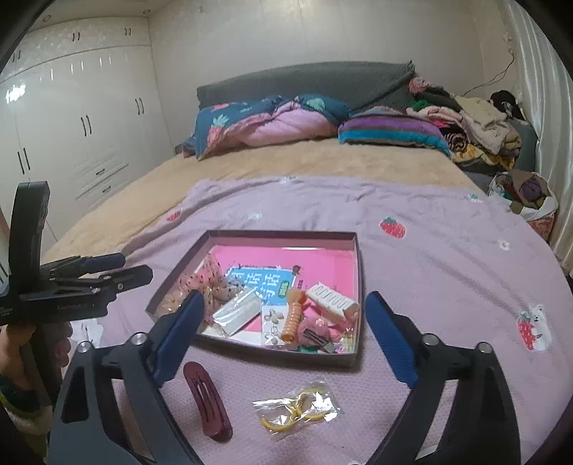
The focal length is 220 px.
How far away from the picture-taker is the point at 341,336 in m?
0.25

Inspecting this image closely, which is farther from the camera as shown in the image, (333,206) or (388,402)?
(333,206)

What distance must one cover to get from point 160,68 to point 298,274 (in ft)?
10.31

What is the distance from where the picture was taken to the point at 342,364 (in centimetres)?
21.4

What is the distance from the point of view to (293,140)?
1.23m

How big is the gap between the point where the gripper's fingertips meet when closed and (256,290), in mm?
216

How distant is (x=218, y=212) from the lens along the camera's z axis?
1.847ft

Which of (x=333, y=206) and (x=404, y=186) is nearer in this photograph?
(x=333, y=206)

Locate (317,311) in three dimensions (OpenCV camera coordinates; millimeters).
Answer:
(46, 106, 290)

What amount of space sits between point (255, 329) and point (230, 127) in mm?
1194

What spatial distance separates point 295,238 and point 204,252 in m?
0.19

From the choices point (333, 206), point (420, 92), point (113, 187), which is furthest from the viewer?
point (113, 187)

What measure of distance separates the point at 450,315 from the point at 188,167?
1.37 metres

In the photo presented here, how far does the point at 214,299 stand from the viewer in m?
0.31

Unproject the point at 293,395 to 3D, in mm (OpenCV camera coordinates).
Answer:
(10, 178, 196)

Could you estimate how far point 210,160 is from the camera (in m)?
1.23

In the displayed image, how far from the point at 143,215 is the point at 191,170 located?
49.3 cm

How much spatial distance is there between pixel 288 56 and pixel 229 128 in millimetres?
1285

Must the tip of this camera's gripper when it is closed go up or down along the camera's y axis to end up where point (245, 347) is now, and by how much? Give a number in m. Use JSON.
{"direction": "down", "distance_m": 0.092}

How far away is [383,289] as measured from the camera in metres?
0.30

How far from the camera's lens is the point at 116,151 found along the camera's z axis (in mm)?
1760

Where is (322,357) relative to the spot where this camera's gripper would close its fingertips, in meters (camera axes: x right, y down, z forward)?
(0.039, 0.094, 0.078)

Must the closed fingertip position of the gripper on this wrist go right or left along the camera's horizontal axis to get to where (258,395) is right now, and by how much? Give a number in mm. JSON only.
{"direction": "left", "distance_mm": 31}

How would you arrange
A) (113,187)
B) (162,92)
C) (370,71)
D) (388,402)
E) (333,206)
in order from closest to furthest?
(388,402) → (333,206) → (370,71) → (113,187) → (162,92)

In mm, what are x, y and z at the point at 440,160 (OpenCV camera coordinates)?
(703, -338, 768)

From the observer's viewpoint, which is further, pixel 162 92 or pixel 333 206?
pixel 162 92

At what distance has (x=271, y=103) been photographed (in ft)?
4.00
